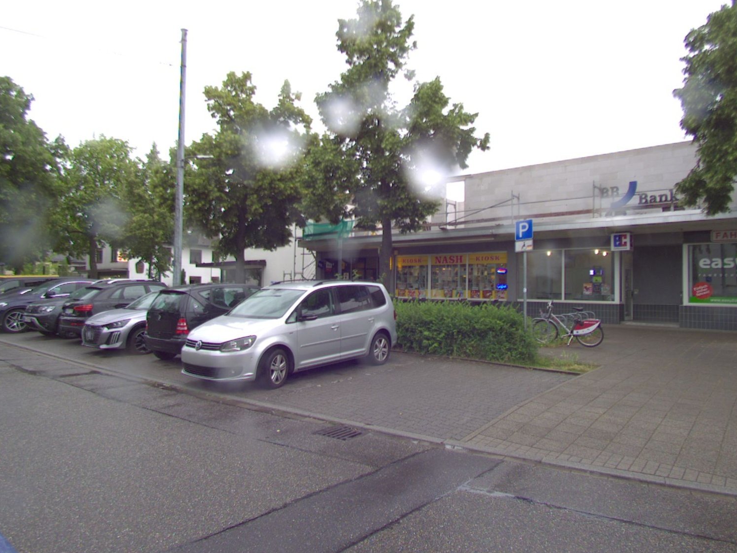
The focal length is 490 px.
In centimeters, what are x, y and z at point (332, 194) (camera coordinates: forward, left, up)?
(1672, 123, 271)

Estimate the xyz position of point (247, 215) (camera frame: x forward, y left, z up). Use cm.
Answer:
(2389, 587, 288)

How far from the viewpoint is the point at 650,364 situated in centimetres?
959

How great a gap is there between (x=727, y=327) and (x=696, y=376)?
10.2 m

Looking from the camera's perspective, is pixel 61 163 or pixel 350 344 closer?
pixel 350 344

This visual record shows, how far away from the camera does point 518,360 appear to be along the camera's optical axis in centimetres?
979

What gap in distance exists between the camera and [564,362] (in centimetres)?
982

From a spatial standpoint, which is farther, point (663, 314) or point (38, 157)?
point (38, 157)

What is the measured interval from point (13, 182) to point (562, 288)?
30.1 m

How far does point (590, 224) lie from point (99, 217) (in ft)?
99.5

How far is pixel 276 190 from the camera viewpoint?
20.8m

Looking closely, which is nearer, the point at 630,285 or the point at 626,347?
the point at 626,347

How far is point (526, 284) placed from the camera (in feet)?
71.2

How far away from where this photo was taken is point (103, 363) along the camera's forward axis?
10234mm

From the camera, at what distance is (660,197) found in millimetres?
17339

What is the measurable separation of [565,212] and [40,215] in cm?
3034

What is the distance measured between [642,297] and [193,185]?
60.3 ft

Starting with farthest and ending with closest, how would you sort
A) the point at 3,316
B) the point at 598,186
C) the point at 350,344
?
the point at 598,186 → the point at 3,316 → the point at 350,344

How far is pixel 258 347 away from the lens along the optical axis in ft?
24.0

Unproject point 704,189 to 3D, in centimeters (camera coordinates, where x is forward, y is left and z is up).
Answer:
(1283, -869, 218)

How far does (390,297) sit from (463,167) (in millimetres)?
9624

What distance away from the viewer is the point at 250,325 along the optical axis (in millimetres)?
7500

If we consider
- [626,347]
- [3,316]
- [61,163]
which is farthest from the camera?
[61,163]
